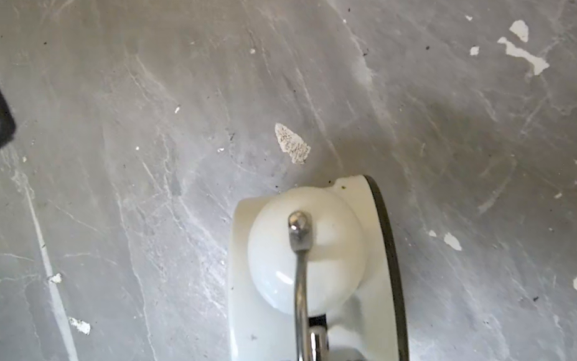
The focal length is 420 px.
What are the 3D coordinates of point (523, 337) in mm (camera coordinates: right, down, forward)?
(104, 64, 185)

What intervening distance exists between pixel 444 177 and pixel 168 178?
5.52 inches

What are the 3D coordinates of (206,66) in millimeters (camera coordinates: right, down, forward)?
(-43, -57, 221)

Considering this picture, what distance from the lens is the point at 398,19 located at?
0.20 metres

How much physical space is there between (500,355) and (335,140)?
0.12 metres

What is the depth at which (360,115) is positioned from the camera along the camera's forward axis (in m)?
0.20

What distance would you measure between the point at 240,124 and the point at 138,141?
0.194 ft

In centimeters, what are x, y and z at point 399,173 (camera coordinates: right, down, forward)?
(5.3, -0.4, 19.7)

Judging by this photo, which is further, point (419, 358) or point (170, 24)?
point (170, 24)

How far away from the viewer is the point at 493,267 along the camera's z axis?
187 mm

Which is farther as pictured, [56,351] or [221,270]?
[56,351]

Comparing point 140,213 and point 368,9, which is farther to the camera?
point 140,213

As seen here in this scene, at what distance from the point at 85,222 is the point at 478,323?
0.679 ft

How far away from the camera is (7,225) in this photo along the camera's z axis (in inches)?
9.99

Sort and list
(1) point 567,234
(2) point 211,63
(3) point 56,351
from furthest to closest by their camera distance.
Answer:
(3) point 56,351, (2) point 211,63, (1) point 567,234

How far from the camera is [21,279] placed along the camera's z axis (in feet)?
0.82

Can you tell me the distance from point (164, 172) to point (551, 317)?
0.20m

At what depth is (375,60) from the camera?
0.651 ft

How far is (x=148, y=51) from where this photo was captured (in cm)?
23.0

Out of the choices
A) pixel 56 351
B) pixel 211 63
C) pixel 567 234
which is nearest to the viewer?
pixel 567 234

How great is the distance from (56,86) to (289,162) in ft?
0.47

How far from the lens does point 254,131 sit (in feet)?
0.70

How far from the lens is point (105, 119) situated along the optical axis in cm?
23.7
